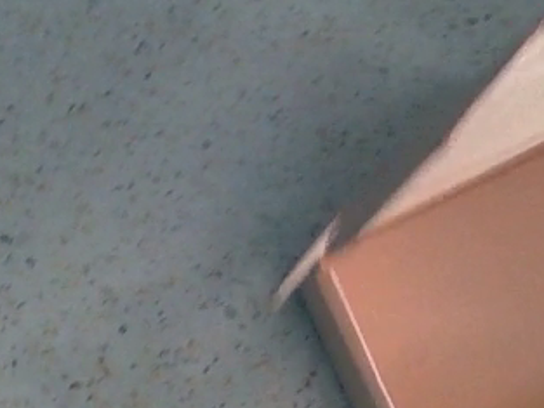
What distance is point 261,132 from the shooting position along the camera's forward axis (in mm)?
260

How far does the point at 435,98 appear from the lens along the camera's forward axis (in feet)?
0.90

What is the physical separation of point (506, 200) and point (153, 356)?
149 millimetres

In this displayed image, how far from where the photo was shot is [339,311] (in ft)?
0.70

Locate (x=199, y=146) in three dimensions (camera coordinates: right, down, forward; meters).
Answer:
(-0.027, -0.021, 0.255)

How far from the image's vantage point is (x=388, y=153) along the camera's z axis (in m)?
0.27

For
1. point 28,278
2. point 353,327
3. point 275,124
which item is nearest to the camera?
point 353,327

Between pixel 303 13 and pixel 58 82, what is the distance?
0.10 meters

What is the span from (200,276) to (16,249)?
0.217 feet

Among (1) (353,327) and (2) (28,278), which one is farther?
(2) (28,278)

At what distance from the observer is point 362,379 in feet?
0.71

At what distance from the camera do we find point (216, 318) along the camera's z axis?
0.809ft

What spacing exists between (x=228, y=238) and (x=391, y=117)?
81 millimetres

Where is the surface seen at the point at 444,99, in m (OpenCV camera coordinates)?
(0.069, -0.042, 0.276)

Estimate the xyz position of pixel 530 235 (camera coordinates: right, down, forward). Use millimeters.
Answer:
(102, 12, 267)

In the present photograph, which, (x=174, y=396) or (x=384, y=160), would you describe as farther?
(x=384, y=160)

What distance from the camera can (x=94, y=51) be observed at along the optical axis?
9.97 inches

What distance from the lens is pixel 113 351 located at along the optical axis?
238 millimetres

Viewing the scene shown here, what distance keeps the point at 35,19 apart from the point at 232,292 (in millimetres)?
124

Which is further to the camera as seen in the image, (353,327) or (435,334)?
(435,334)

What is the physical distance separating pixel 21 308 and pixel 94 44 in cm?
10.0

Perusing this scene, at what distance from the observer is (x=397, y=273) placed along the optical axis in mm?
257

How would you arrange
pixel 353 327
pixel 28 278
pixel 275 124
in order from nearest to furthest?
pixel 353 327, pixel 28 278, pixel 275 124
